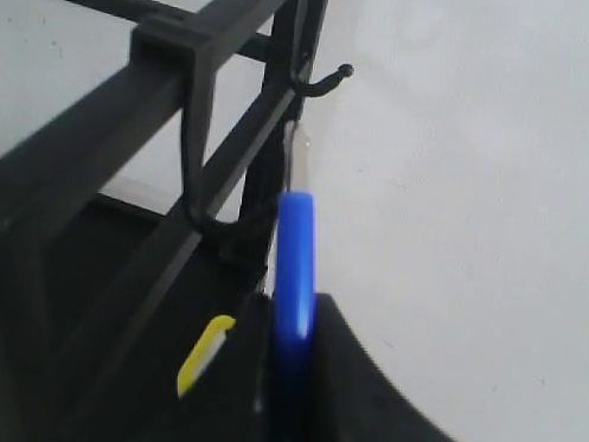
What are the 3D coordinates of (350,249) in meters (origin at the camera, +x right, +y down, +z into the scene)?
(0.036, 0.018, 0.383)

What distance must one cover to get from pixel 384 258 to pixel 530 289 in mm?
89

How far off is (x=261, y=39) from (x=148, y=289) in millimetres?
149

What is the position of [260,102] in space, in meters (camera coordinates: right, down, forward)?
(-0.013, -0.045, 0.217)

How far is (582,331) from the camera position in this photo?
372mm

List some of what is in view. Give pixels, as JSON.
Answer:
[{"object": "hook", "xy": [324, 81]}]

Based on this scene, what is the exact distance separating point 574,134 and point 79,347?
0.26m

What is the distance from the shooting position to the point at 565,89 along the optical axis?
0.921ft

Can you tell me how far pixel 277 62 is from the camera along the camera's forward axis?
0.24 metres

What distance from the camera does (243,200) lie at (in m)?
0.33

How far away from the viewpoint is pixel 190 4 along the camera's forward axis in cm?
30.0

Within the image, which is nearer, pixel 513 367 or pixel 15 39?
pixel 15 39

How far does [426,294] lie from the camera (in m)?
0.39

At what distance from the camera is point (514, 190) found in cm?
32.3

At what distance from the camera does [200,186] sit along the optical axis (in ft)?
0.51

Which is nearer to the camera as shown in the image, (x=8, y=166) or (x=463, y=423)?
(x=8, y=166)

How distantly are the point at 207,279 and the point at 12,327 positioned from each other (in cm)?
25.5

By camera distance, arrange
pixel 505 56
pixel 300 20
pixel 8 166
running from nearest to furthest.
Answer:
pixel 8 166 → pixel 300 20 → pixel 505 56
